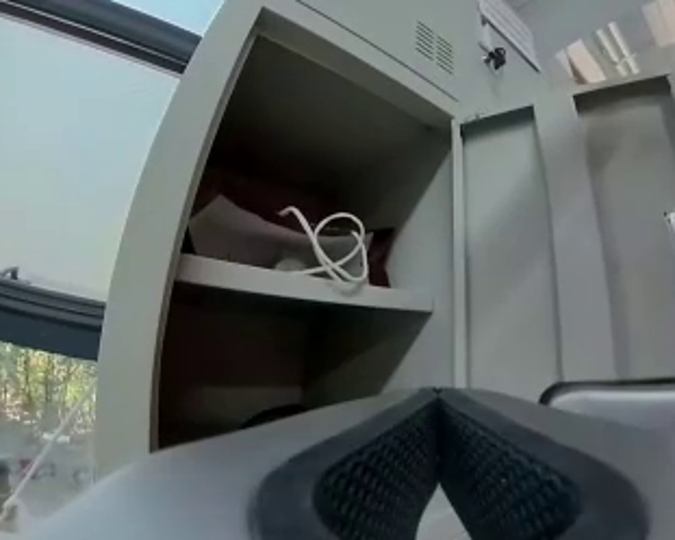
Between the surface at (515, 131) and the surface at (200, 432), the one that comes first in depth is the surface at (515, 131).
The distance between the camera and the surface at (506, 70) comes out to 44cm.
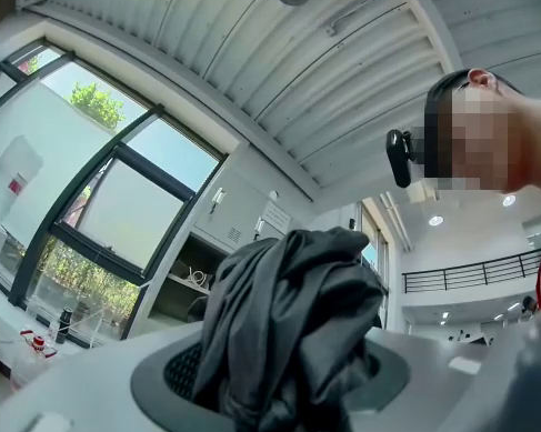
Between the surface at (329, 216) and the surface at (174, 111), the one that comes first in depth is the surface at (174, 111).
The distance between the camera and the surface at (310, 143) comes out to 187cm.
